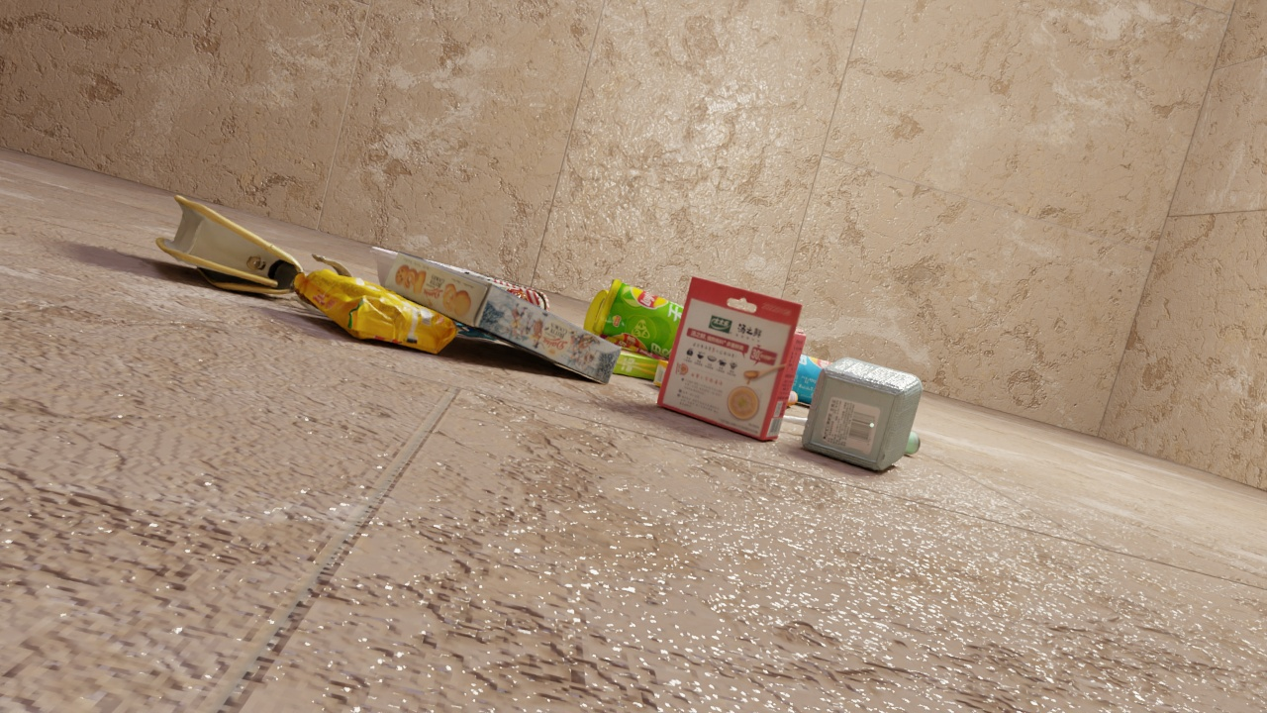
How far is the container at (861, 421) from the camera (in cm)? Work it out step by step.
Edge pixels: (805, 420), (914, 449)
Actual size ≈ 10.6 cm
Size in pixels = √((914 − 805)² + (449 − 420)²) = 113 px
Focal length ≈ 910 px
Distance from the camera = focal length × actual size ÷ size in pixels = 910 × 10.6 ÷ 113 = 85.4 cm
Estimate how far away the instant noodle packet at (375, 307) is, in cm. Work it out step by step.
Edge pixels: (294, 278), (446, 345)
Actual size ≈ 14.8 cm
Size in pixels = √((446 − 294)² + (345 − 278)²) = 166 px
Distance from the camera = focal length × actual size ÷ size in pixels = 910 × 14.8 ÷ 166 = 81.1 cm
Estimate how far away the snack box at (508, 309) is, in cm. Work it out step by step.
Edge pixels: (373, 256), (615, 363)
Actual size ≈ 26.8 cm
Size in pixels = √((615 − 373)² + (363 − 256)²) = 265 px
Distance from the camera = focal length × actual size ÷ size in pixels = 910 × 26.8 ÷ 265 = 92.0 cm
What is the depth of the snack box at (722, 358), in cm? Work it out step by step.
Edge pixels: (753, 291), (715, 425)
Actual size ≈ 12.8 cm
Size in pixels = √((753 − 715)² + (425 − 291)²) = 139 px
Distance from the camera = focal length × actual size ÷ size in pixels = 910 × 12.8 ÷ 139 = 83.8 cm
